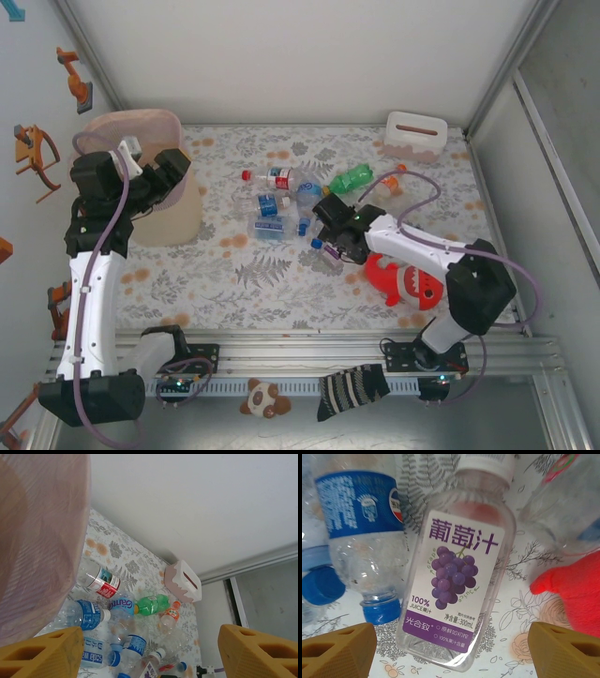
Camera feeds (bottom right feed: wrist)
The distance from the camera to the grape juice bottle near (458, 580) comes out to 127 mm.
Of point (432, 496) and point (450, 572), the one with the larger depth is point (432, 496).
From point (489, 568) to the grape juice bottle near (458, 580) it is 23 mm.
The real-world distance between point (450, 572) and point (366, 595) is approximately 73 mm.
The estimated depth of point (489, 568) from the camera is 123 mm.
Of point (366, 595) and point (491, 629), the one nearer the lens is point (366, 595).
In camera coordinates, point (489, 477) has a depth of 116 mm.
